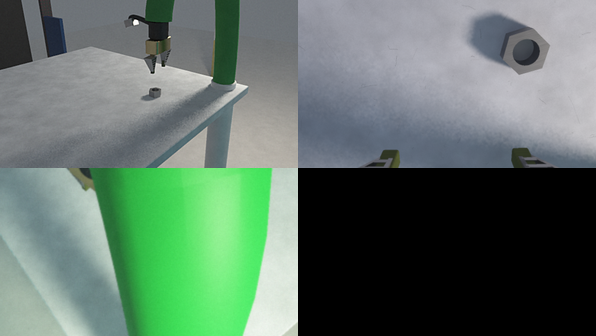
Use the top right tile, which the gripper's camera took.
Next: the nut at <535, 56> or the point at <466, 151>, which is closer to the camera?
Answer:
The nut at <535, 56>
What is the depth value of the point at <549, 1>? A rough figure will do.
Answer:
22 cm
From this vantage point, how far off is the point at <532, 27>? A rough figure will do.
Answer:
23 cm
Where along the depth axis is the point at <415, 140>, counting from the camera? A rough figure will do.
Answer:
28 cm
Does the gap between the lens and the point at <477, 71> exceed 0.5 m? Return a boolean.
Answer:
False
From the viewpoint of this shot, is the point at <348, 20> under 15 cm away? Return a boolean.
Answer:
False
